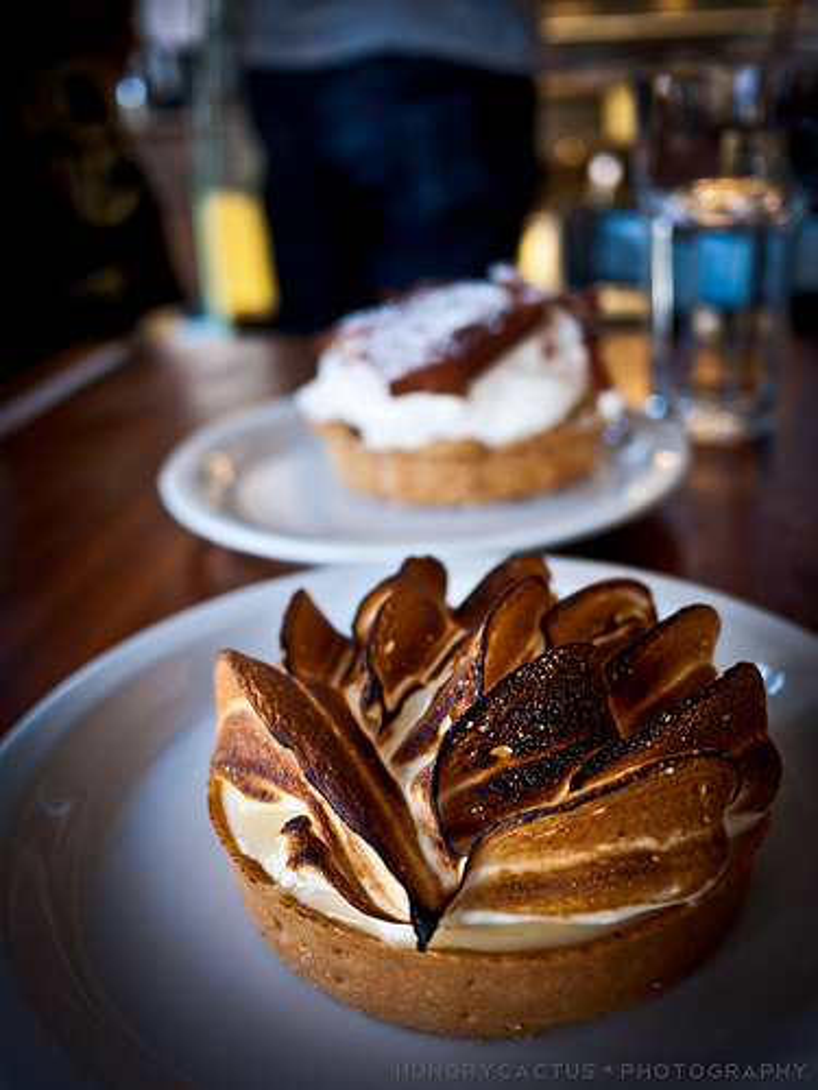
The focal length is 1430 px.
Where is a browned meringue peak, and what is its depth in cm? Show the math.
Pixel: (337, 772)
Edges: (232, 652), (446, 901)
Apparent size = sqrt((446 - 232)**2 + (901 - 652)**2) = 328 px
Real size ~ 6.2 cm
Depth = focal length * real size / apparent size = 1430 * 6.2 / 328 = 27.0 cm
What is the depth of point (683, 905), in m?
0.262
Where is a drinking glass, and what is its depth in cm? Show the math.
Pixel: (718, 243)
Edges: (714, 64), (718, 439)
Apparent size = sqrt((718 - 714)**2 + (439 - 64)**2) = 375 px
Real size ~ 12.7 cm
Depth = focal length * real size / apparent size = 1430 * 12.7 / 375 = 48.4 cm
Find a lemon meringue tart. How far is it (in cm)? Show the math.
Pixel: (494, 798)
Edges: (210, 798), (777, 790)
Apparent size = sqrt((777 - 210)**2 + (798 - 790)**2) = 567 px
Real size ~ 10.6 cm
Depth = focal length * real size / apparent size = 1430 * 10.6 / 567 = 26.7 cm
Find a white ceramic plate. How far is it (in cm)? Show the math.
Pixel: (339, 524)
Edges: (160, 493), (662, 498)
Apparent size = sqrt((662 - 160)**2 + (498 - 493)**2) = 502 px
Real size ~ 14.8 cm
Depth = focal length * real size / apparent size = 1430 * 14.8 / 502 = 42.2 cm
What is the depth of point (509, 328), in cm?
43.3
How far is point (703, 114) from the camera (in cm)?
45.3
